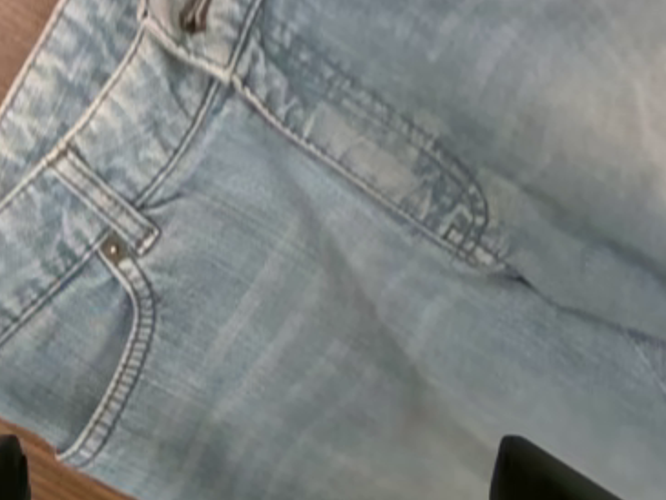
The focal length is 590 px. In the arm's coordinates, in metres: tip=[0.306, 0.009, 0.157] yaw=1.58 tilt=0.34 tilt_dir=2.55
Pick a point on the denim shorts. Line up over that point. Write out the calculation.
Denim shorts: pixel (396, 207)
Going straight down, the gripper lands at: (188, 265)
Gap right in the picture ≈ 0.097 m
Gap up in the picture ≈ 0.024 m
Picture right, in the arm's axes = (cos(yaw), sin(yaw)) = (cos(1.58), sin(1.58)) = (-0.009, 1.000)
Picture up, in the arm's axes = (-sin(yaw), cos(yaw)) = (-1.000, -0.009)
Move = gap right · picture right + gap up · picture up = 0.097 · (-0.009, 1.000) + 0.024 · (-1.000, -0.009) = (-0.025, 0.097) m
New position = tip + move = (0.306, 0.009) + (-0.025, 0.097) = (0.281, 0.106) m
Length of the move = √((-0.025)² + 0.097²) = 0.100 m
Already lined up (within 0.02 m)? 0.100 ≥ 0.02, so no
